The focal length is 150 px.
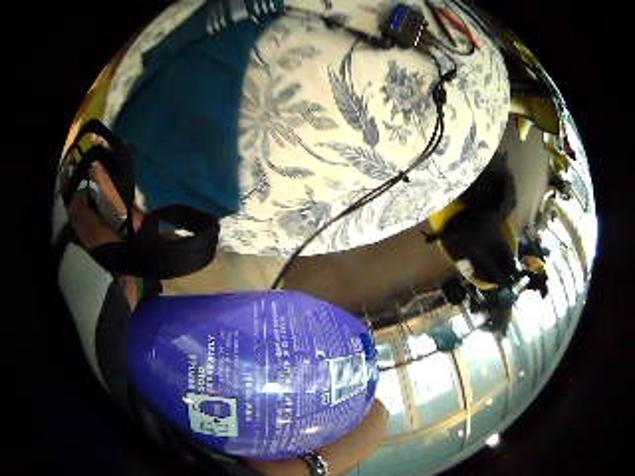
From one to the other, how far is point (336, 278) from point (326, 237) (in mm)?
1284

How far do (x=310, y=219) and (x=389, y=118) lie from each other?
164mm

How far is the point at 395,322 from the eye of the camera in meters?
1.509

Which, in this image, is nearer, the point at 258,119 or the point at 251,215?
the point at 258,119

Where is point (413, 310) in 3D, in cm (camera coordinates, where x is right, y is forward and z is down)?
(114.0, 153.4, 101.5)

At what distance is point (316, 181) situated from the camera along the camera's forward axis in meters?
0.178

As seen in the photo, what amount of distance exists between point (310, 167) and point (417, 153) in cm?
13.9

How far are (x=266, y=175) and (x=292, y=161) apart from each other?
0.121 feet

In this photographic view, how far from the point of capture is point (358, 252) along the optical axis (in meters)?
1.235

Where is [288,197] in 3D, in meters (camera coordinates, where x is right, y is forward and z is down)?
(-0.044, 0.189, -0.042)

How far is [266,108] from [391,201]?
0.200m

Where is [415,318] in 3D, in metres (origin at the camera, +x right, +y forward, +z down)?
(1.132, 1.450, 1.083)

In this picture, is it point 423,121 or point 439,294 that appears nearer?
point 423,121

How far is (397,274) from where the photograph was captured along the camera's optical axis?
4.555 feet

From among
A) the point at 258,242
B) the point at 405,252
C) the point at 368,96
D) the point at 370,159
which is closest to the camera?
the point at 368,96

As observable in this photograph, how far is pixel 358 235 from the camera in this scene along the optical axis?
24.1cm

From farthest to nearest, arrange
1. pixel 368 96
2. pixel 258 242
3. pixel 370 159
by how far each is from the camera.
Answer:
pixel 258 242 → pixel 370 159 → pixel 368 96

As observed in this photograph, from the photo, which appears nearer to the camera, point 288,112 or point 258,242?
point 288,112

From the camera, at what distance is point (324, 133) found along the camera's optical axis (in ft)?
0.470

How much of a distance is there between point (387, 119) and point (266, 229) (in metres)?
0.216

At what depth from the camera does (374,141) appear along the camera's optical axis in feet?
0.492

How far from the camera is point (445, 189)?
198 millimetres

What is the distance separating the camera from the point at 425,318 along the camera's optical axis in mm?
1392
